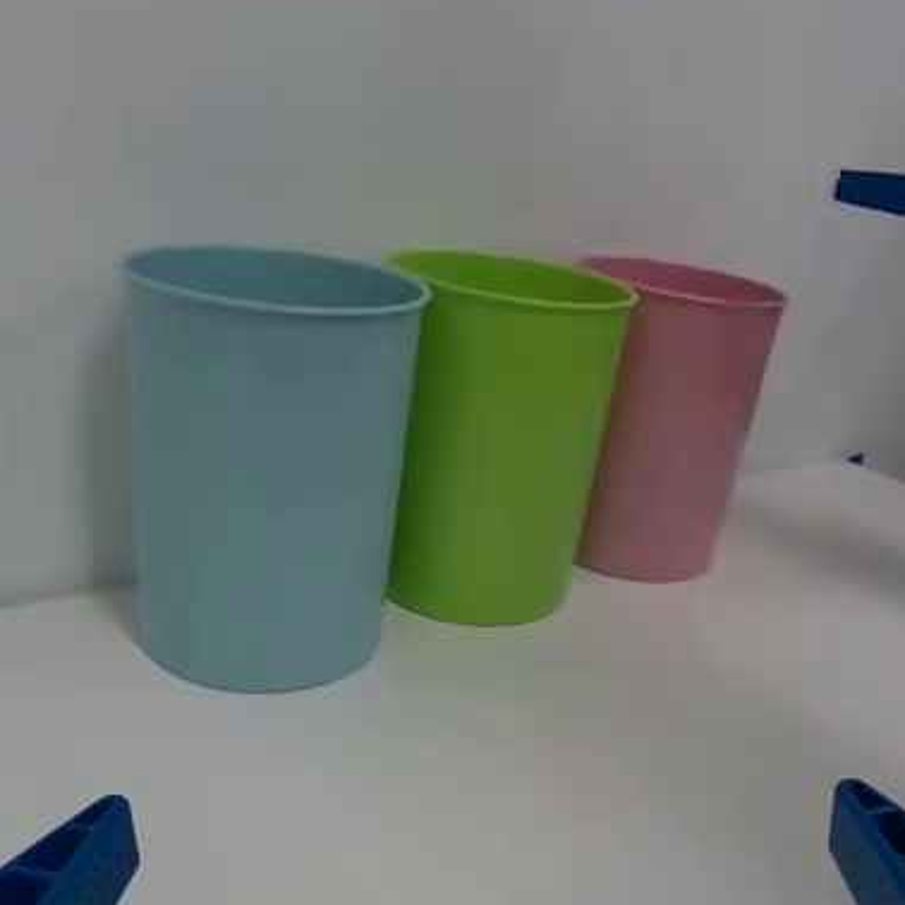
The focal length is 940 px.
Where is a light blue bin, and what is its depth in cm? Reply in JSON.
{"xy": [266, 432], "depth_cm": 44.6}
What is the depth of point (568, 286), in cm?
62.6
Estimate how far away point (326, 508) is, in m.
0.478
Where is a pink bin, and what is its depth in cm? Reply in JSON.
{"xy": [693, 367], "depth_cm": 62.6}
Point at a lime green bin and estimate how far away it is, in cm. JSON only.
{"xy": [513, 389], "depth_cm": 53.7}
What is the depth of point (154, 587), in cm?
50.2
